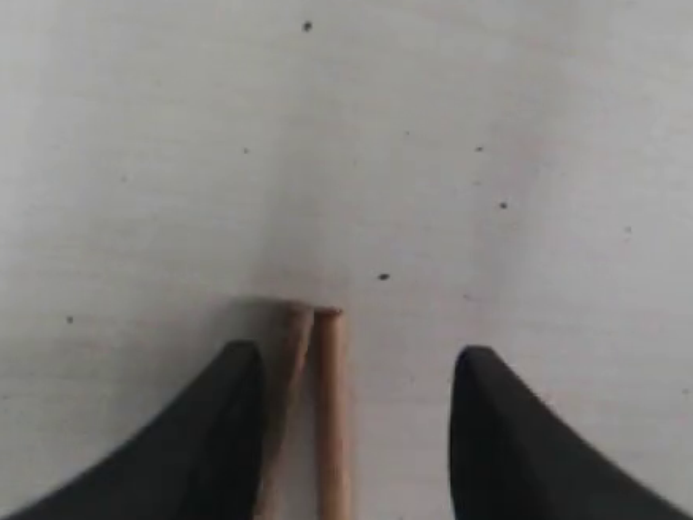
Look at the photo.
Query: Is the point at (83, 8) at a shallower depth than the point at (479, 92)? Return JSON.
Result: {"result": true}
